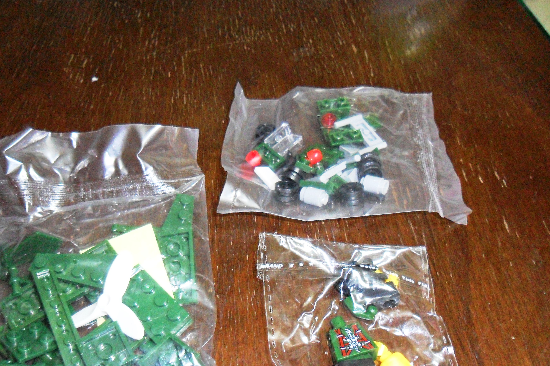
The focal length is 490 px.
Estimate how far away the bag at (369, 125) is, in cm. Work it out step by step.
Endpoints: (217, 206), (471, 211)
True span ~ 12.3 cm
Span in pixels = sqrt((471 - 217)**2 + (211 - 206)**2) = 254 px
Distance from the camera = focal length * true span / span in pixels = 490 * 12.3 / 254 = 23.7 cm
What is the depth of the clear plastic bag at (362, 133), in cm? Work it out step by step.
Endpoints: (217, 206), (471, 210)
True span ~ 12.3 cm
Span in pixels = sqrt((471 - 217)**2 + (210 - 206)**2) = 254 px
Distance from the camera = focal length * true span / span in pixels = 490 * 12.3 / 254 = 23.7 cm
